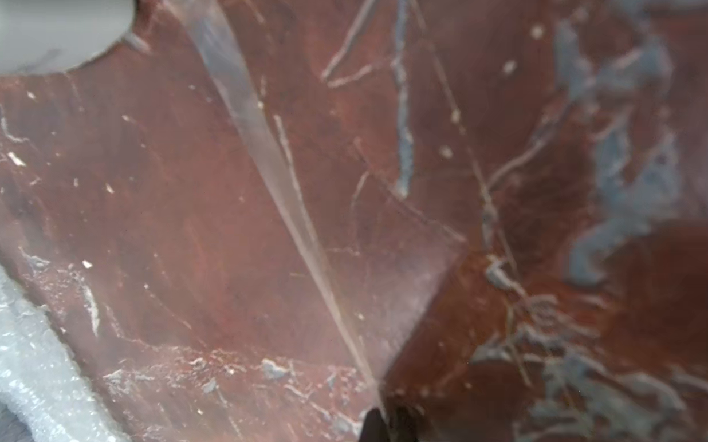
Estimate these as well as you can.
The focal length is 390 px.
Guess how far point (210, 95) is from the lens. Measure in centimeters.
The depth is 8.1 centimeters.
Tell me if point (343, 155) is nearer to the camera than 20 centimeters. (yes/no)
Yes
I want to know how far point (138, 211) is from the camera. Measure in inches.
4.6 inches from the camera.
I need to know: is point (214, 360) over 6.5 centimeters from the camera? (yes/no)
Yes
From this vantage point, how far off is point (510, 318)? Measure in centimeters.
The camera is 6.7 centimeters from point (510, 318).
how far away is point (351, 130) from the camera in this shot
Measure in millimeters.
Its depth is about 67 millimeters.
